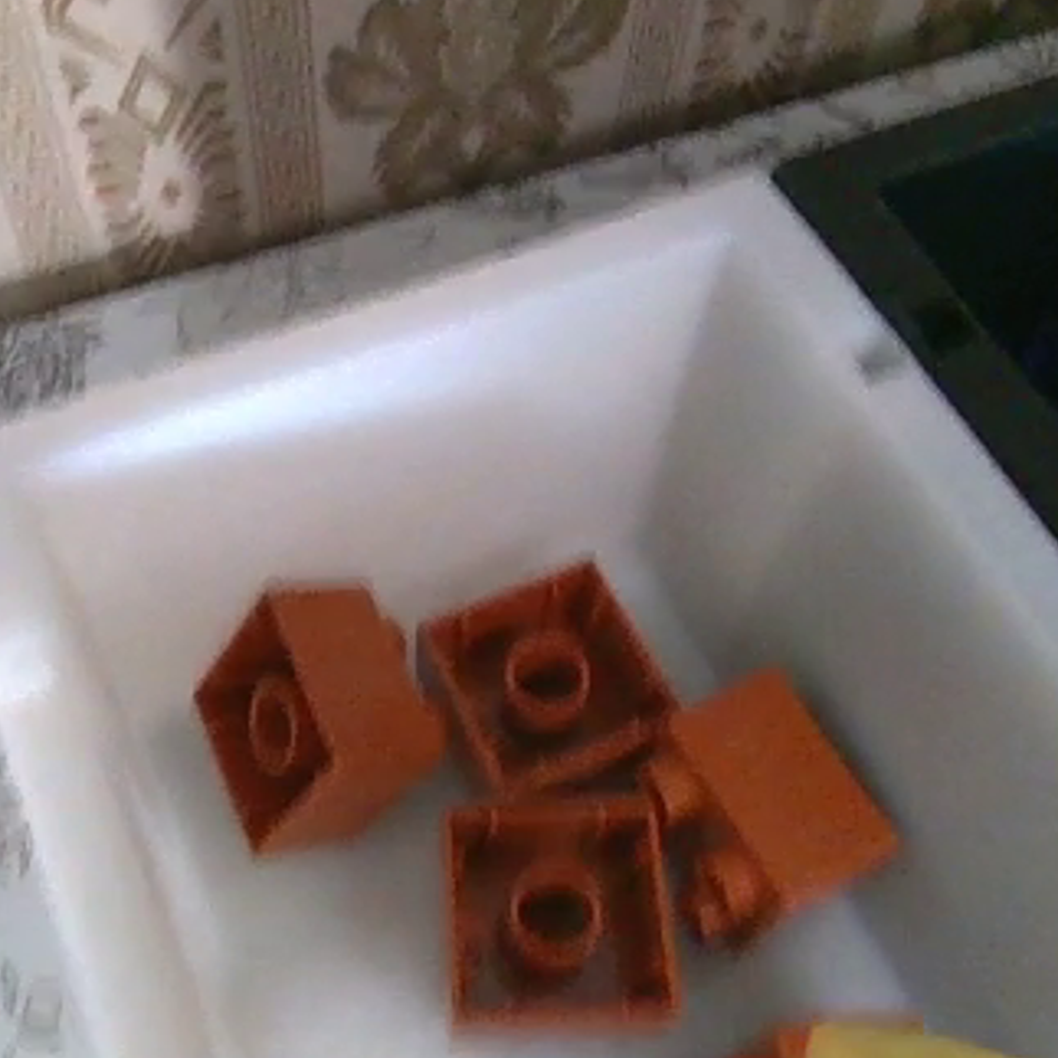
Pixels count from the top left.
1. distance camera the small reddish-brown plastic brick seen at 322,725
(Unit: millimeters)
About 183 millimeters
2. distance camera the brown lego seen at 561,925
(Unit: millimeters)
About 186 millimeters
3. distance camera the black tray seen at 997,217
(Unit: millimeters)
About 190 millimeters
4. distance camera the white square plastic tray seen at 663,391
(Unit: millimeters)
About 192 millimeters
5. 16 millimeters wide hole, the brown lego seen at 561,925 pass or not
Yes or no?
No
